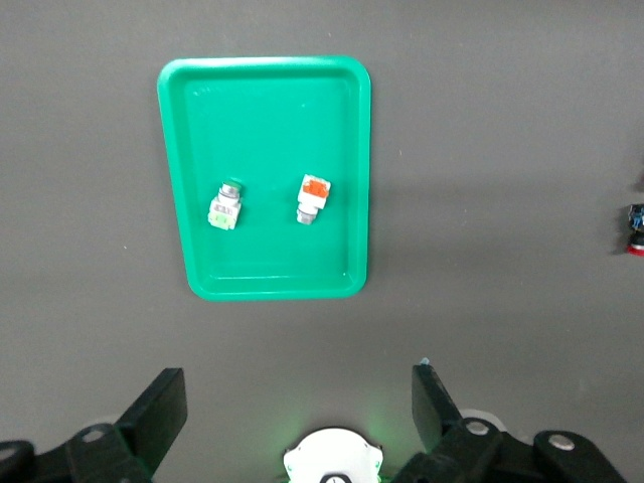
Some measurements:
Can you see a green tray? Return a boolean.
True

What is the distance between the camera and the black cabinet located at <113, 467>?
I can't see the black cabinet here.

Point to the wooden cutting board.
I can't answer that: there isn't a wooden cutting board in the photo.

